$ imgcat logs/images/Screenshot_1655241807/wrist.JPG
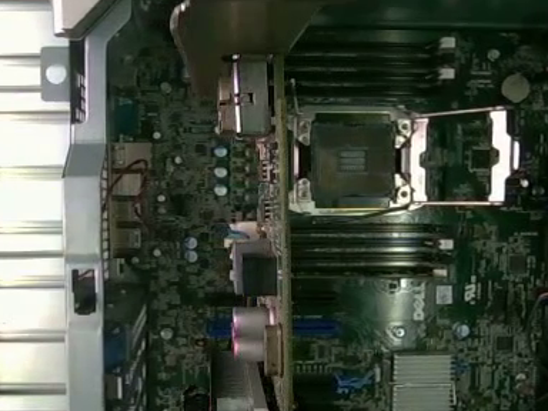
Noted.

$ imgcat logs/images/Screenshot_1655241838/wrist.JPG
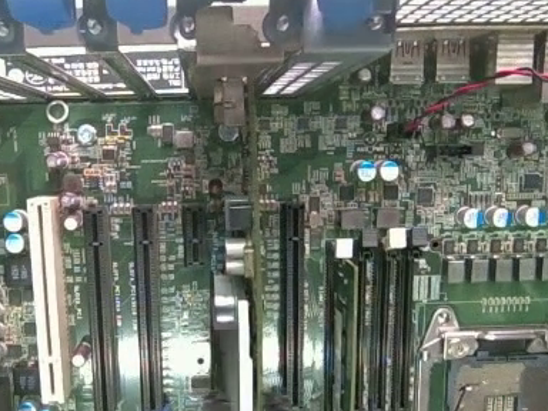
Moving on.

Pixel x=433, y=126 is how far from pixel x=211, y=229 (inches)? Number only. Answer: 4.0
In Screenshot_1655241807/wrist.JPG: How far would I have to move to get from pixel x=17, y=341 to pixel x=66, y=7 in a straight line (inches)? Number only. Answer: 10.2
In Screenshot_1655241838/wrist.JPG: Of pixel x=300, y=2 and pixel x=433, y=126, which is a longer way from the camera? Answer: pixel x=433, y=126
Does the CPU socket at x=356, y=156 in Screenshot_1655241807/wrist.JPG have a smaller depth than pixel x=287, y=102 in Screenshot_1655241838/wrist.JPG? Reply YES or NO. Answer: NO
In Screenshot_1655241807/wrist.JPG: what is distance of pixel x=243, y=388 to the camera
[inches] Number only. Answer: 4.9
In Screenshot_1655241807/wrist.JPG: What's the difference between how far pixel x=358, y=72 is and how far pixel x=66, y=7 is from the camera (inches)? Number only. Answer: 6.4
